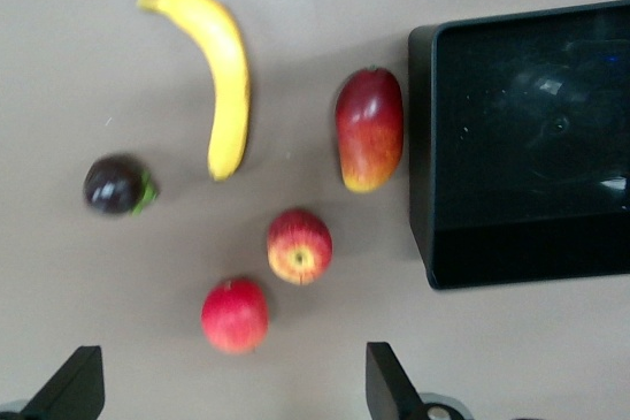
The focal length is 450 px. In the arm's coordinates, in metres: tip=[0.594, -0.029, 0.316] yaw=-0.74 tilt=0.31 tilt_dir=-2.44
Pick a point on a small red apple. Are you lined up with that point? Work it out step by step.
Small red apple: pixel (235, 307)
Going straight down, the gripper lands at: (267, 124)
Offset right in the picture ≈ -0.036 m
Offset up in the picture ≈ -0.187 m
Picture right, in the arm's axes = (cos(yaw), sin(yaw)) = (cos(-0.74), sin(-0.74)) = (0.738, -0.674)
Picture up, in the arm's axes = (-sin(yaw), cos(yaw)) = (0.674, 0.738)
Move = offset right × picture right + offset up × picture up = -0.036 × (0.738, -0.674) + (-0.187) × (0.674, 0.738) = (-0.153, -0.114) m
Goal = tip + move = (0.594, -0.029) + (-0.153, -0.114) = (0.441, -0.143) m
Distance to move = √((-0.153)² + (-0.114)²) = 0.191 m
Lined up (within 0.02 m)? 0.191 ≥ 0.02, so no
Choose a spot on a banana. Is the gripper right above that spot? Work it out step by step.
Banana: pixel (199, 14)
Going straight down, the gripper lands at: (267, 124)
Offset right in the picture ≈ -0.056 m
Offset up in the picture ≈ 0.109 m
Picture right, in the arm's axes = (cos(yaw), sin(yaw)) = (cos(-0.74), sin(-0.74)) = (0.738, -0.674)
Picture up, in the arm's axes = (-sin(yaw), cos(yaw)) = (0.674, 0.738)
Move = offset right × picture right + offset up × picture up = -0.056 × (0.738, -0.674) + 0.109 × (0.674, 0.738) = (0.032, 0.118) m
Goal = tip + move = (0.594, -0.029) + (0.032, 0.118) = (0.626, 0.089) m
Distance to move = √(0.032² + 0.118²) = 0.122 m
Lined up (within 0.02 m)? 0.122 ≥ 0.02, so no
